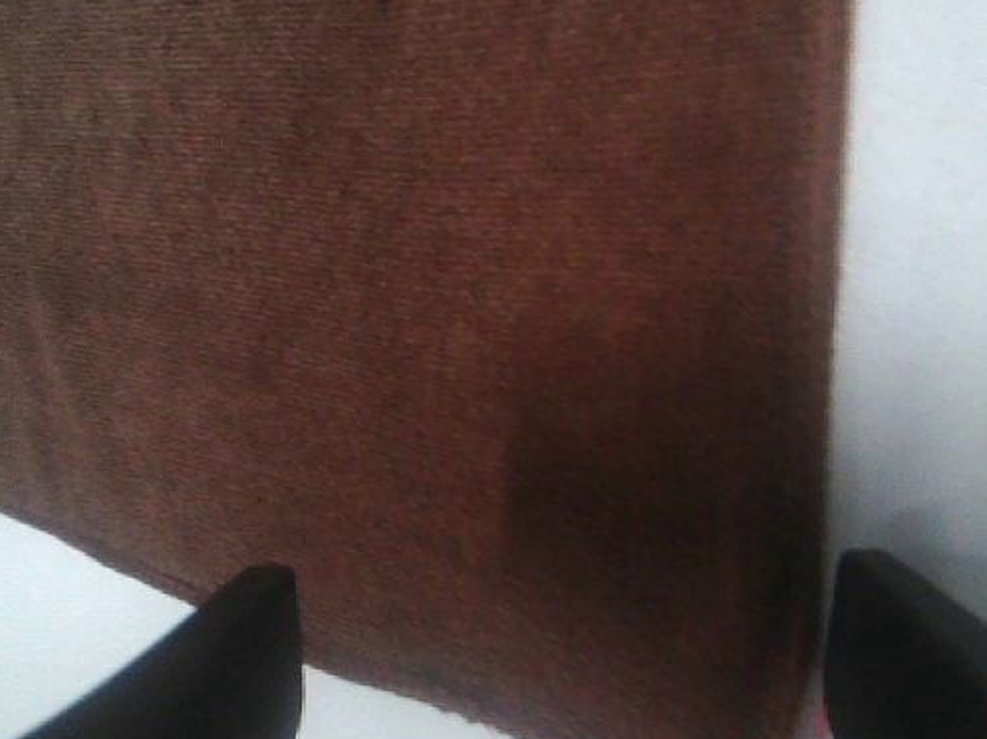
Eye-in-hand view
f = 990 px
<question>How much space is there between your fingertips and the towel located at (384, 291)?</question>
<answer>My estimate: 5.4 centimeters.</answer>
